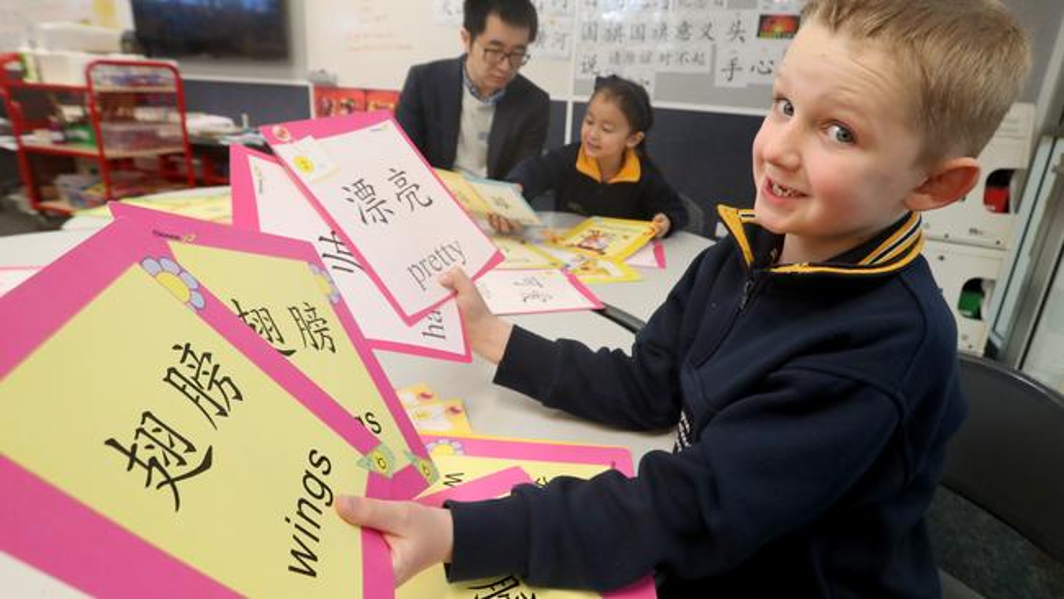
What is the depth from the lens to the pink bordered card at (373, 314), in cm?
71.6
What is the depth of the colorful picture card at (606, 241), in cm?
145.9
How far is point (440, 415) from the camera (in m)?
0.691
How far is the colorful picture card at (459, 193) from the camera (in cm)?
133.2
